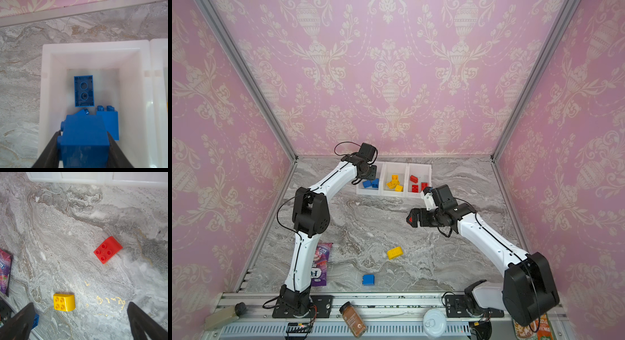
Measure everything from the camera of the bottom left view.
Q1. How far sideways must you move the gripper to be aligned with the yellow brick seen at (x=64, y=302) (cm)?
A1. 3.7cm left

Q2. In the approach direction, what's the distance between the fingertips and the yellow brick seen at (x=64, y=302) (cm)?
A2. 9.4cm

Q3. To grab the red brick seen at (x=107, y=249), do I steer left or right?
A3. right

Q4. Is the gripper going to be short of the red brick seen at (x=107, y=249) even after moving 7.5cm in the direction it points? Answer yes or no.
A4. yes

